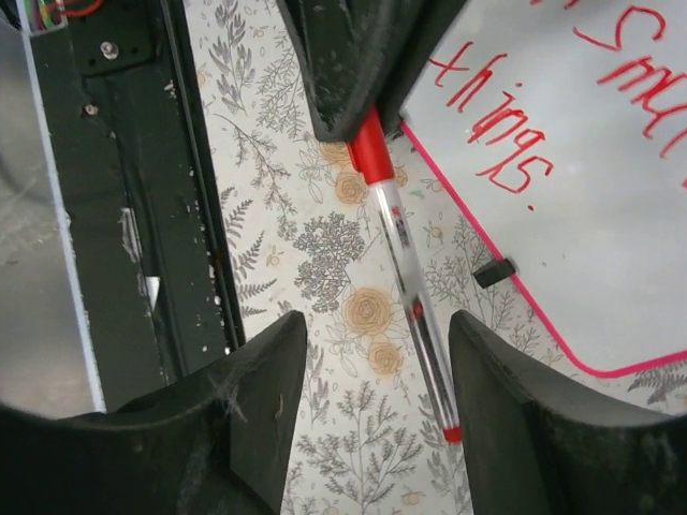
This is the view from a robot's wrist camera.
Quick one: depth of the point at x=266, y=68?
41.3 centimeters
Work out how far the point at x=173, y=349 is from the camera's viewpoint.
41.5 centimeters
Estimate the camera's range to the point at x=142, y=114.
42.6 centimeters
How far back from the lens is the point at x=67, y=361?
42.6 centimeters
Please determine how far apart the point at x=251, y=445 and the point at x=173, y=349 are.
35.6 centimeters
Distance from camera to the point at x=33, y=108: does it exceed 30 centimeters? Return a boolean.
True
